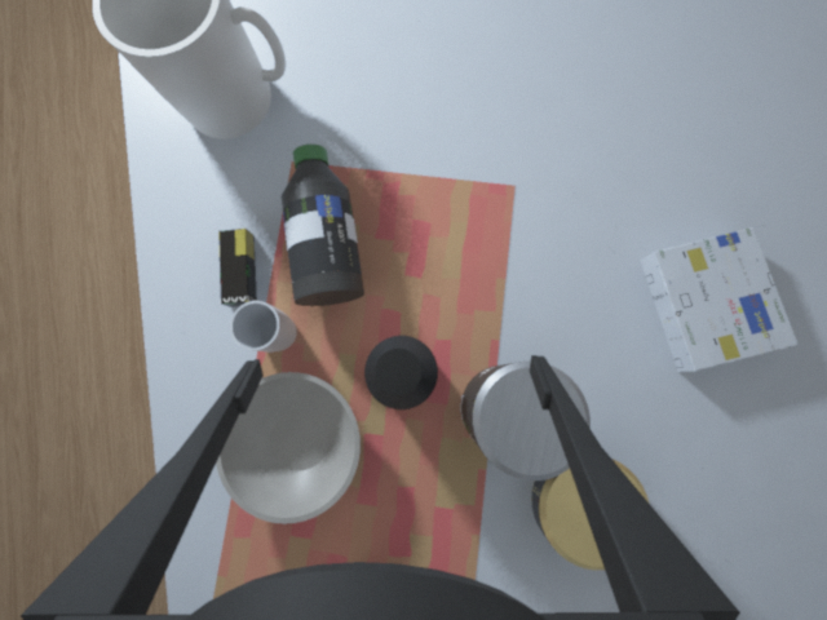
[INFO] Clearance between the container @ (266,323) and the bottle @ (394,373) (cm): 7 cm
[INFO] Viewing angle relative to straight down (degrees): 9 degrees
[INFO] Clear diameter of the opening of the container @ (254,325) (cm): 4 cm
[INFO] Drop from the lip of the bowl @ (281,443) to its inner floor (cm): 3 cm
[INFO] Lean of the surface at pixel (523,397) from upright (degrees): 90 degrees
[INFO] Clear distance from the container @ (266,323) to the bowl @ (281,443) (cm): 2 cm
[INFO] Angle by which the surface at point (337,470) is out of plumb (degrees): 40 degrees
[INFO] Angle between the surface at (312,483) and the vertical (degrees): 46 degrees
